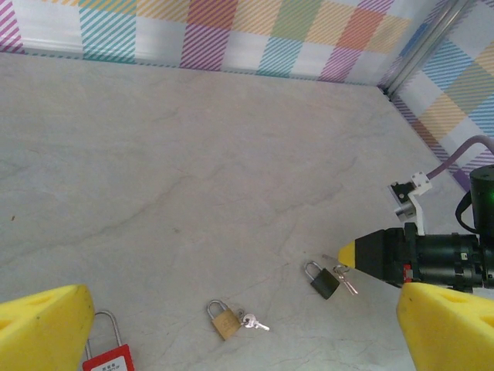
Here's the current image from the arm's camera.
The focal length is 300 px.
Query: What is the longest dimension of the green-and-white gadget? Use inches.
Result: not in frame
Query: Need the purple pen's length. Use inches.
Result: not in the image
